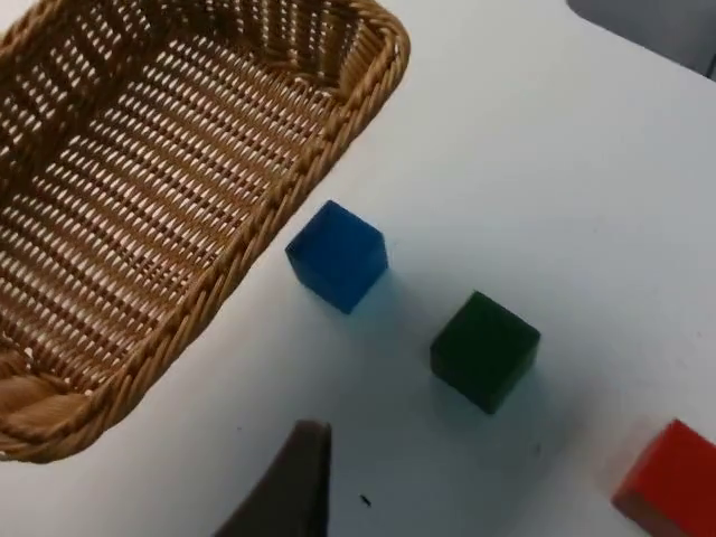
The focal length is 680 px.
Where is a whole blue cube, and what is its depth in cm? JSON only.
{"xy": [338, 255], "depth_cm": 45.7}
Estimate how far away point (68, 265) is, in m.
0.394
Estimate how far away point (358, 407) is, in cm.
46.3
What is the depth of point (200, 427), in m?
0.469
